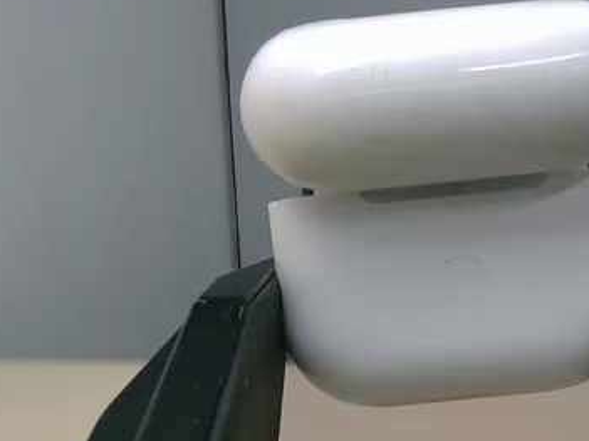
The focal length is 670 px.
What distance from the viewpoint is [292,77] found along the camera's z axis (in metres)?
0.078

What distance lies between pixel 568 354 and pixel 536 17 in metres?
0.043

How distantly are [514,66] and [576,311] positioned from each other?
0.034 metres

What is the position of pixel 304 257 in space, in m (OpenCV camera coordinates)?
(0.002, 0.005, 0.089)

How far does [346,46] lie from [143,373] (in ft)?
0.142

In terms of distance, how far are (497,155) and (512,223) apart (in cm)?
1.1

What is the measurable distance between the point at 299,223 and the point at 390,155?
0.059ft

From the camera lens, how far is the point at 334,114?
7.6 centimetres

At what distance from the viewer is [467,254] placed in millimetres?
84

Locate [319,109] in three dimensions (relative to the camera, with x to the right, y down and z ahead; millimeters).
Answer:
(3, -13, 77)

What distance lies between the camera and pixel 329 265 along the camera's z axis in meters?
0.088

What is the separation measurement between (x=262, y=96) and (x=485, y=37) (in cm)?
2.7

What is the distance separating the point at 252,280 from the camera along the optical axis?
0.304 feet

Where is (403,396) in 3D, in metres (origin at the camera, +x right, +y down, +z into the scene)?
(0.015, 0.024, 0.088)

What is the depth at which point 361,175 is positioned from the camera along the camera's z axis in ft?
0.264

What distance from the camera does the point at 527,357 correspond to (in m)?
0.084

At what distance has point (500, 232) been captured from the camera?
84mm

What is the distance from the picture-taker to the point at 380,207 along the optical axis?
86 millimetres
